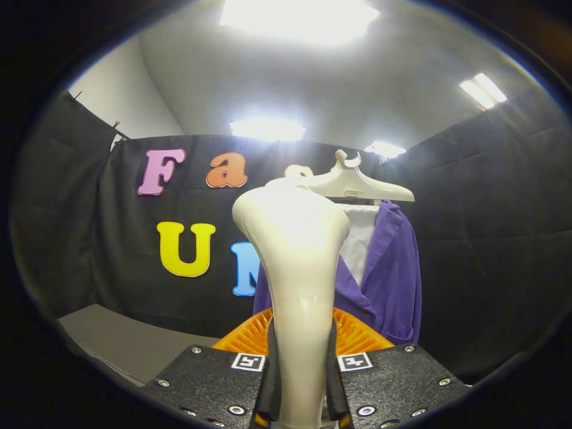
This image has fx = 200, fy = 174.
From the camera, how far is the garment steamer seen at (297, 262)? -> 11.2 centimeters
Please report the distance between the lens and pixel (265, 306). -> 33.6 centimeters
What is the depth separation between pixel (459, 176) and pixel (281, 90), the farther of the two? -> 153.4 centimeters
